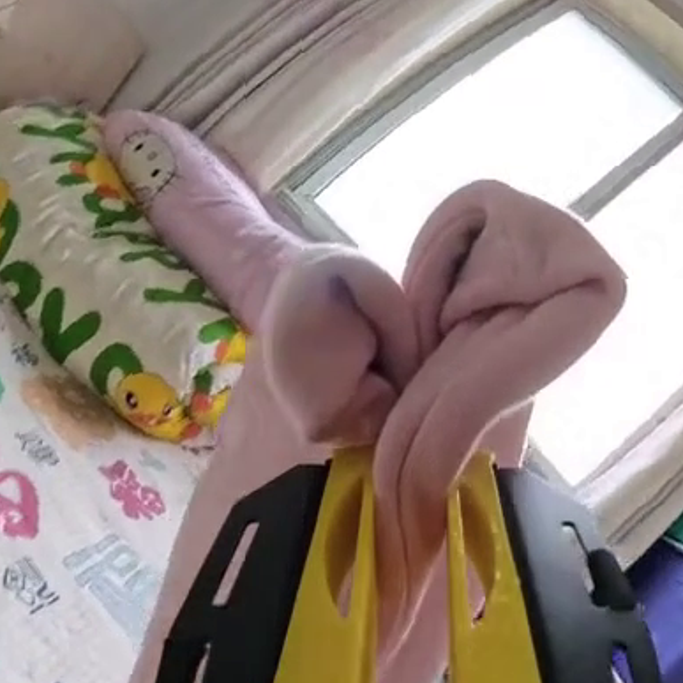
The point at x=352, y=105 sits 1.68 meters from the camera.
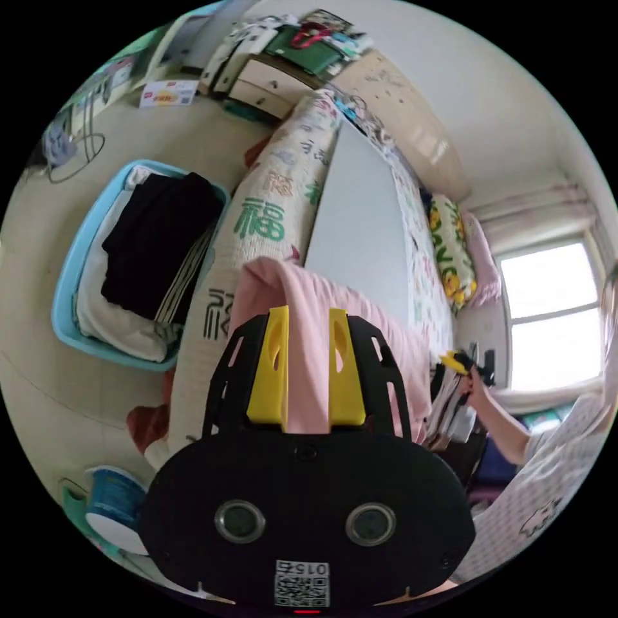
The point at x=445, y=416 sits 0.54 meters from the camera.
